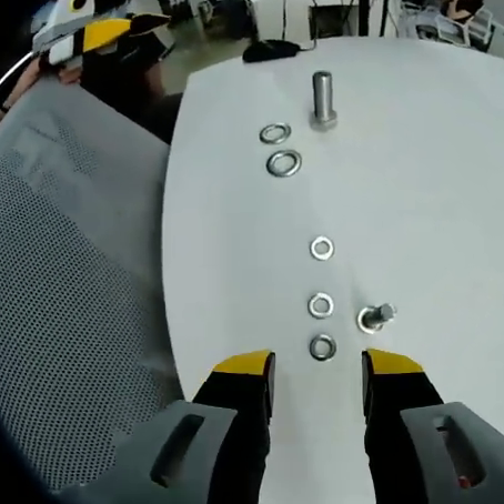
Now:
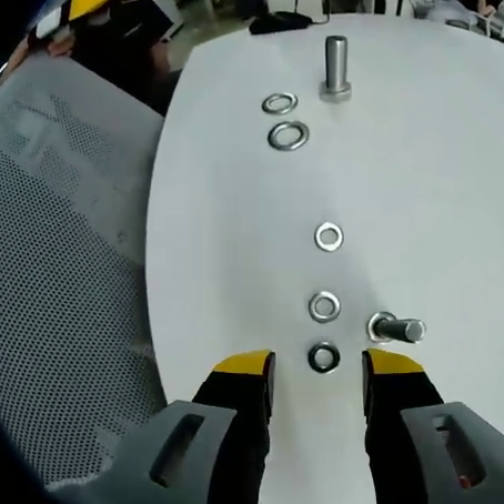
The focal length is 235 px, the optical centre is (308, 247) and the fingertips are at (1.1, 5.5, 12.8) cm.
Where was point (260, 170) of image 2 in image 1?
[259, 194]
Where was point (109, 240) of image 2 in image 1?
[114, 260]
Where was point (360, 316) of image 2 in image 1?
[351, 312]
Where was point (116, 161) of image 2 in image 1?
[119, 184]
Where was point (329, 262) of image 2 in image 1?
[323, 269]
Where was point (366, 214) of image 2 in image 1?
[353, 228]
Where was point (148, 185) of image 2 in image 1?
[159, 210]
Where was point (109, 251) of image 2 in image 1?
[114, 270]
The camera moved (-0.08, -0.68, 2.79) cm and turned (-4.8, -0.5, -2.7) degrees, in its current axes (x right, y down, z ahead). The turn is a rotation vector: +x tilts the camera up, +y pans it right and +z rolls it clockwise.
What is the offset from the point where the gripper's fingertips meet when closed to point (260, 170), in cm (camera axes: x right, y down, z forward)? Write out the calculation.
In image 1: (259, 194)
Lens distortion: small
Corrected for the turn = (259, 194) rotated by (4.8, 0.5, 2.7) degrees = (263, 171)
Disparity in x = 263 - 260 = 3 px, too small to triangulate
Depth ≈ 17.5 cm
Right of the camera ≈ -3.8 cm
Down from the camera ≈ -6.1 cm
Offset = (right, down, depth) - fingertips = (-3.8, -6.1, 17.5) - (1.1, 5.5, 12.8) = (-4.9, -11.6, 4.7) cm
Is that point where the fingertips would close? no
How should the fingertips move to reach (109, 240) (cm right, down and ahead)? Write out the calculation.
In image 1: (114, 260)
Lens distortion: too large to triangulate
Depth ≈ 15.4 cm
Right of the camera ≈ -17.9 cm
Down from the camera ≈ -0.6 cm
Offset = (right, down, depth) - fingertips = (-17.9, -0.6, 15.4) - (1.1, 5.5, 12.8) = (-19.0, -6.1, 2.6) cm
Is that point where the fingertips would close? no
